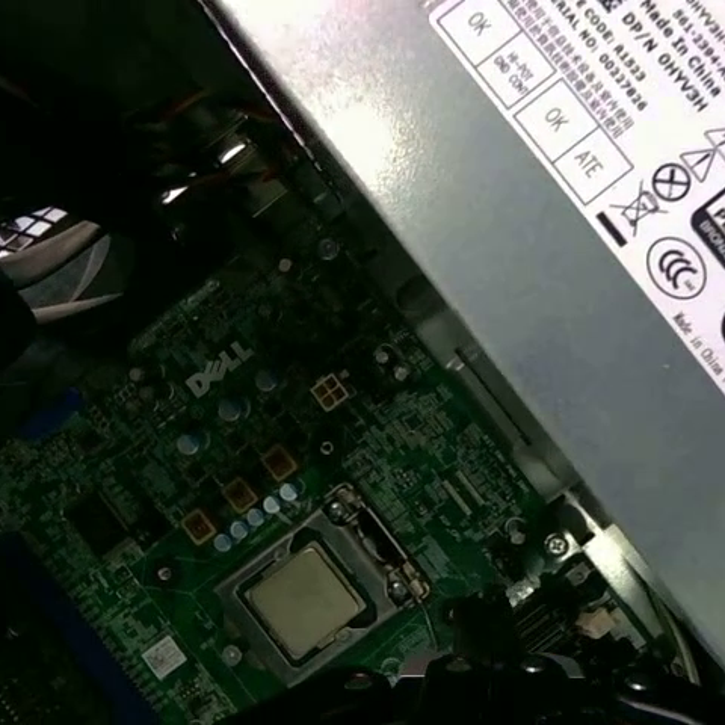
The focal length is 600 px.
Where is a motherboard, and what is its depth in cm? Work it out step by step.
Position in the image: (265, 497)
Edge pixels: (107, 647), (432, 361)
Size in the image = √((432 − 107)² + (647 − 361)²) = 433 px
Actual size ≈ 15.8 cm
Depth = focal length × actual size ÷ size in the image = 600 × 15.8 ÷ 433 = 21.9 cm
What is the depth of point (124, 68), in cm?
12.8
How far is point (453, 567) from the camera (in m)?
0.214
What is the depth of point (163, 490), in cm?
21.5
